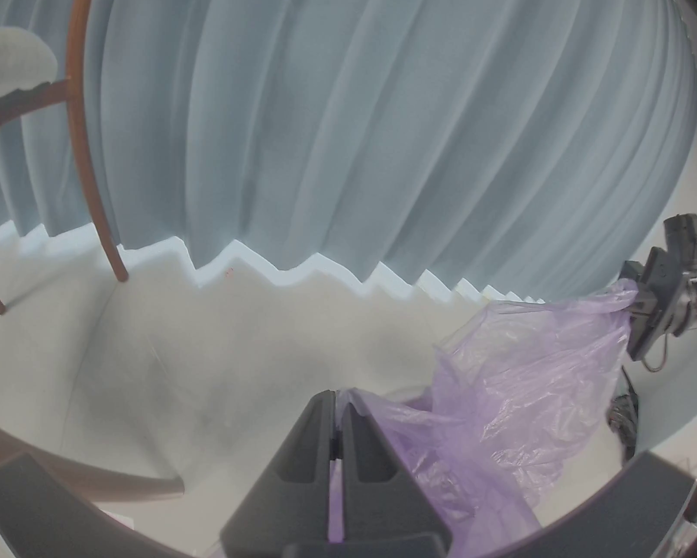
Q: What is the distance between point (149,431) and point (221,162), measured point to point?
(A) 441 millimetres (B) 255 millimetres
A: A
Q: Give me the range from the camera to point (313,261).
(A) 393 millimetres (B) 612 millimetres (C) 954 millimetres
A: B
Q: In this picture, how far from the camera is point (221,162)?
(A) 152 millimetres (B) 73 millimetres (C) 318 millimetres (D) 663 millimetres
A: C
Q: camera to point (414,350) distance pls
(A) 539 millimetres (B) 886 millimetres
A: A
Q: depth of point (517,152)
(A) 730 millimetres (B) 471 millimetres (C) 305 millimetres
A: B
